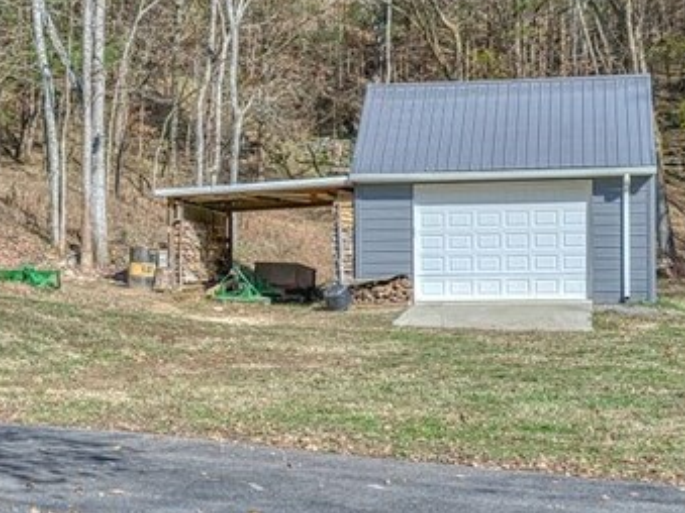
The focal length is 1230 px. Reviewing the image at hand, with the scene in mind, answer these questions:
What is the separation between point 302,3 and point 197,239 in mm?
14875

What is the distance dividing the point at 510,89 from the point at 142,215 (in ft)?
35.8

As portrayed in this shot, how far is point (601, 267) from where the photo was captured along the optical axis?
20.1 m

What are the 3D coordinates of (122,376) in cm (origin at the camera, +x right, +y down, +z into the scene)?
(-228, 124, 1255)

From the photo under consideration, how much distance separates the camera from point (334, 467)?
7.64 m

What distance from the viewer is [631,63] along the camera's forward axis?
26912 millimetres

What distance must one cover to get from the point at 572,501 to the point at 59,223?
1879cm

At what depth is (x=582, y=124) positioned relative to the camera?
69.2 feet

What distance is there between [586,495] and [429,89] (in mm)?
16312

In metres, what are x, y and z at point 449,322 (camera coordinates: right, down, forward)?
(1.54, 0.96, 18.04)

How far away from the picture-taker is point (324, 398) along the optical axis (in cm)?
1105

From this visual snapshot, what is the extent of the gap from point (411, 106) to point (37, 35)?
7.43m

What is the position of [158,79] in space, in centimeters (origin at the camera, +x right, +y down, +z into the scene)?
(-529, -510, 3518)

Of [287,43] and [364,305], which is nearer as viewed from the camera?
[364,305]

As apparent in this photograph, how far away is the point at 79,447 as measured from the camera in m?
7.95

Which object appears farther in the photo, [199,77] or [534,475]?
[199,77]

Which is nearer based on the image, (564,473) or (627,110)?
(564,473)

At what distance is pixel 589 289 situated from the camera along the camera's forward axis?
20075 millimetres

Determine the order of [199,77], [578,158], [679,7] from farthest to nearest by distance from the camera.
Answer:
[679,7]
[199,77]
[578,158]

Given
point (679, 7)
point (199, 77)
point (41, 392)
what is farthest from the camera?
point (679, 7)

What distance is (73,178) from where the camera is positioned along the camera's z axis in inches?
1205

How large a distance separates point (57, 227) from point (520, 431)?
16.5m

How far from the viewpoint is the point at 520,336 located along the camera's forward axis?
1640 cm
